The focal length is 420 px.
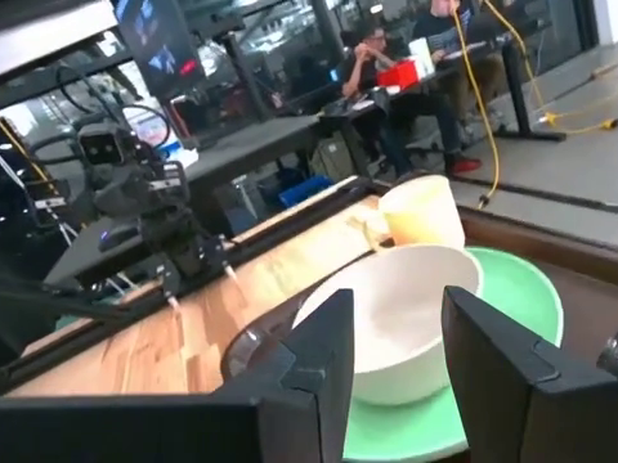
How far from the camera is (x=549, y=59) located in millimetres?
4051

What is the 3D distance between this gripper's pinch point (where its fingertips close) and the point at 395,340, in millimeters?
315

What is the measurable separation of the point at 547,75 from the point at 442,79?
2324 mm

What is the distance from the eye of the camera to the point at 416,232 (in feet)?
1.596

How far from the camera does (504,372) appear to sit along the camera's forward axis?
0.064m

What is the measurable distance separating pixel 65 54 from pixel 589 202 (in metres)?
3.738

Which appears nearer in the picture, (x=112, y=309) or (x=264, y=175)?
(x=112, y=309)

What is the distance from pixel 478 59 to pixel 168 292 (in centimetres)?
256.2

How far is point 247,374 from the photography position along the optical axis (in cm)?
6.4

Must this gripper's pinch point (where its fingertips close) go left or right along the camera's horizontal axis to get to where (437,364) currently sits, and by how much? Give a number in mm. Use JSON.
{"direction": "right", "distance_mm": 69}

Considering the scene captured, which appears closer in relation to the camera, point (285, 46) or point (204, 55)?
point (204, 55)

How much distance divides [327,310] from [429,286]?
353 millimetres

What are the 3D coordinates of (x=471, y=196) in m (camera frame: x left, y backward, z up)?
(-1.041, -2.564, 0.226)

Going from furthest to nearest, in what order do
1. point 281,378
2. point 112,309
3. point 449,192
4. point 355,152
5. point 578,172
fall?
point 355,152 → point 578,172 → point 112,309 → point 449,192 → point 281,378

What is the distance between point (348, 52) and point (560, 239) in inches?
126.19

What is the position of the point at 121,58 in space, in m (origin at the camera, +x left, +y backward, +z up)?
(1.466, -3.468, 1.368)

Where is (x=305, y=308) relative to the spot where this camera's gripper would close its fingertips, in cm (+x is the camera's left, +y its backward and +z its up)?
(2.5, -29.6, -5.4)

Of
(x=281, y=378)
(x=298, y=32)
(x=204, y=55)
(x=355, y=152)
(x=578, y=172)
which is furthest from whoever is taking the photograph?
(x=298, y=32)

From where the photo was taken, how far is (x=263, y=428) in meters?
0.036

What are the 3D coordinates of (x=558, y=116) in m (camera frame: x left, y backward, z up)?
(-1.974, -3.095, 0.916)

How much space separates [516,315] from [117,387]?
513 millimetres

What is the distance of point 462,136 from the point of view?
3060 mm

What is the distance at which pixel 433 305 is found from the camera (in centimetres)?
41.0

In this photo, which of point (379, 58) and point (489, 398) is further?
point (379, 58)

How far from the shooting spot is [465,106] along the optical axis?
2.925 metres

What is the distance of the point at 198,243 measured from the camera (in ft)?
2.569

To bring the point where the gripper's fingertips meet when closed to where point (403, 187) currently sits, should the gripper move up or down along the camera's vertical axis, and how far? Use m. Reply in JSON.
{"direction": "up", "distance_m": 0.075}
